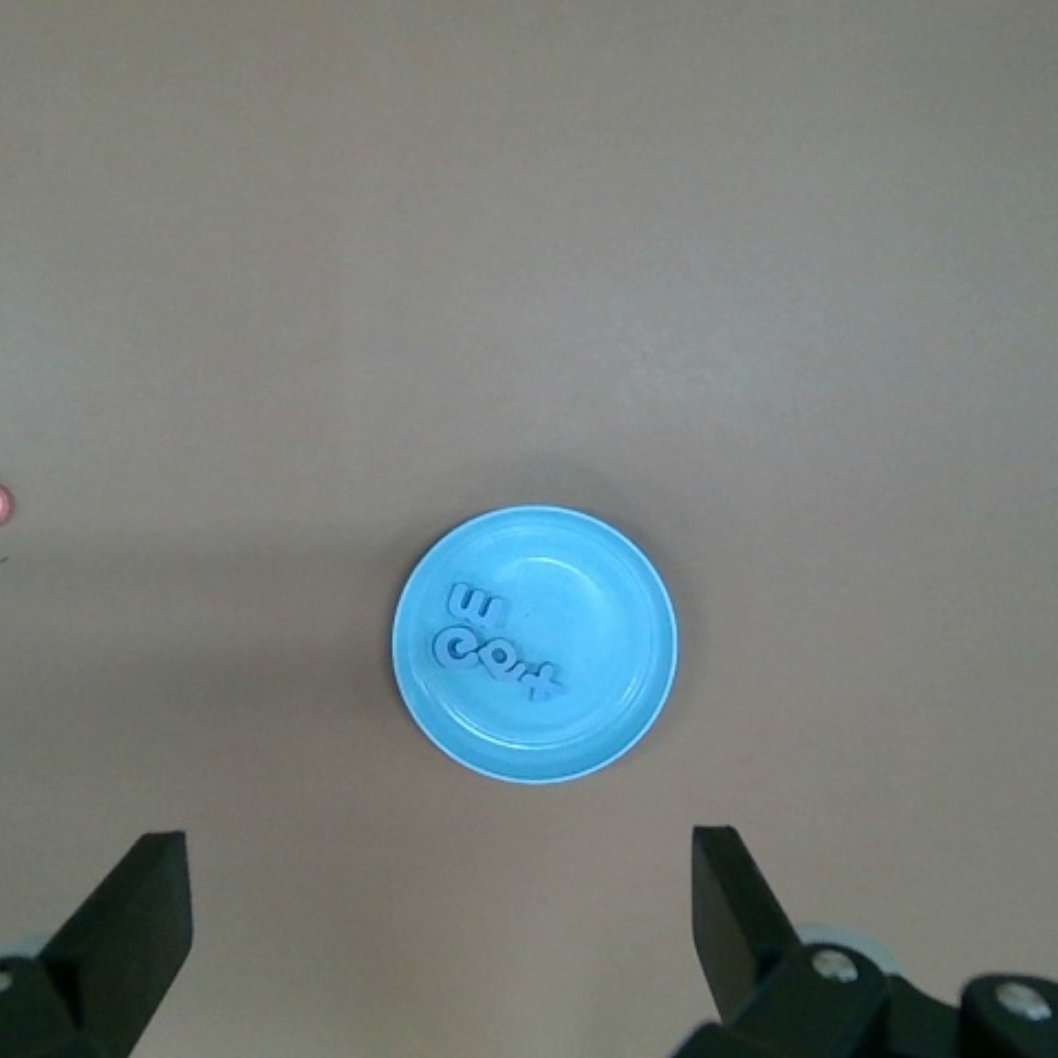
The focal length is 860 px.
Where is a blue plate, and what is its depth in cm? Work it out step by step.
Position in the image: (532, 618)
Endpoints: (393, 644), (675, 644)
Apparent size = 675 − 393 = 282 px
Actual size ≈ 19.7 cm
Distance = focal length × actual size / apparent size = 860 × 19.7 / 282 = 60.1 cm
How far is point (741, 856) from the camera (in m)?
0.13
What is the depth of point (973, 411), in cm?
59.0
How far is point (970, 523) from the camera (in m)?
0.60
